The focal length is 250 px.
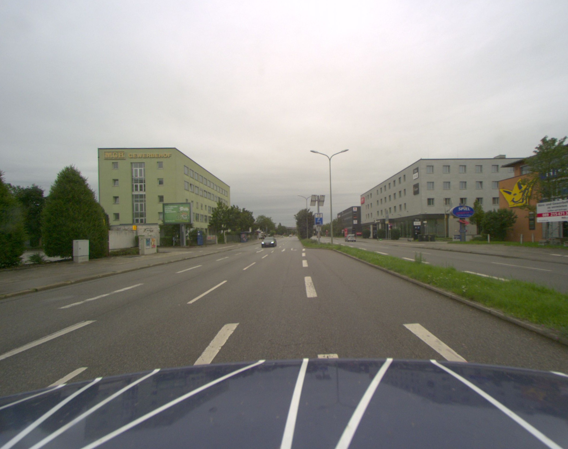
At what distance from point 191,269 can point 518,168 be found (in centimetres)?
3979

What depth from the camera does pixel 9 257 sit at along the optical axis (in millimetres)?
13196

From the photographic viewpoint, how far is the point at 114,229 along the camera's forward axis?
1483 inches

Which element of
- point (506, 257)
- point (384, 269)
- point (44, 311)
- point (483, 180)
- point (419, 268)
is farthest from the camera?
point (483, 180)

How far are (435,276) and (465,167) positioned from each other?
164 feet

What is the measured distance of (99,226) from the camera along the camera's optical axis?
721 inches

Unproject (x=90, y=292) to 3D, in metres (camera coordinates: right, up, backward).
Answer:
(-6.51, -2.34, -9.05)

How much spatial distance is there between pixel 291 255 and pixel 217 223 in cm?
3440

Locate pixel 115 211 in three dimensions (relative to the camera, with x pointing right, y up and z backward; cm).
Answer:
(-3215, 235, -5169)

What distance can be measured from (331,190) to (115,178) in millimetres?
45674

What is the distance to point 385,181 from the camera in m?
65.1

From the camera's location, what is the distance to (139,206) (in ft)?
177

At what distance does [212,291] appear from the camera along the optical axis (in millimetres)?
8211

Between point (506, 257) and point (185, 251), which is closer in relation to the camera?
point (506, 257)

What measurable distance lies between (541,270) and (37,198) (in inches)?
1948

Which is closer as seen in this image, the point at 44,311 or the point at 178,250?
the point at 44,311

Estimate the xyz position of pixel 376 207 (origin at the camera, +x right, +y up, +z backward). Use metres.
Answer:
(28.29, 5.00, -72.77)

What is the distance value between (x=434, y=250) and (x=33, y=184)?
49.5 meters

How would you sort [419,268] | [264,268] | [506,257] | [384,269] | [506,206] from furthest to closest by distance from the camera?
[506,206]
[506,257]
[264,268]
[384,269]
[419,268]

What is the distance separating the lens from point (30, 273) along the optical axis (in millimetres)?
13058

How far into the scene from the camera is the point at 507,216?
26019 mm

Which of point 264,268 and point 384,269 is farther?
point 264,268

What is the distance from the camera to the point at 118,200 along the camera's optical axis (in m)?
53.1
